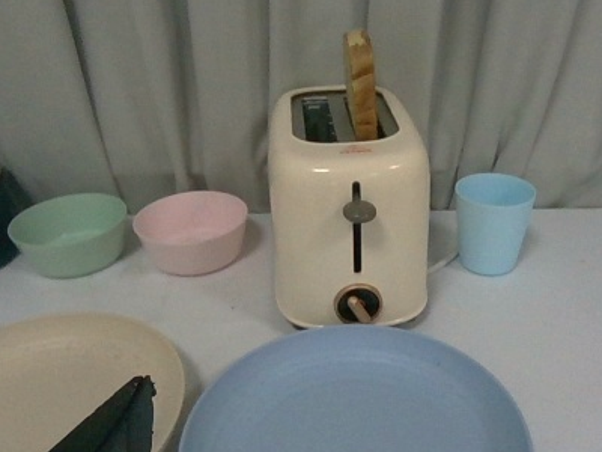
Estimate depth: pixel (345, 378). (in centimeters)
46.7cm.
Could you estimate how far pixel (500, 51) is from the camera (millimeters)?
598mm.
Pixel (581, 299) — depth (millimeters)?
554mm.
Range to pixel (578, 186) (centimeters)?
69.4cm.
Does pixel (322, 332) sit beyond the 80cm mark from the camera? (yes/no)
No.
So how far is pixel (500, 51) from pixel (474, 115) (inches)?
2.8in.
